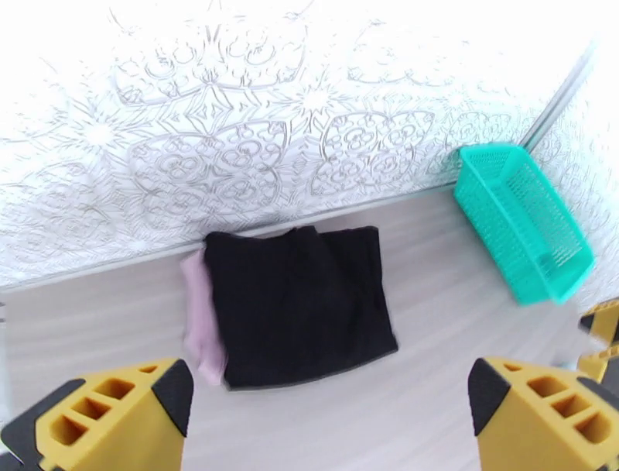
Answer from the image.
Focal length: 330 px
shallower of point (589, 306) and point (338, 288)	Point (338, 288)
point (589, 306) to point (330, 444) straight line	27.9 inches
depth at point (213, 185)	15.4 inches
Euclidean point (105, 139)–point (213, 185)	6.2 inches
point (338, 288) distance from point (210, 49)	12.0 inches
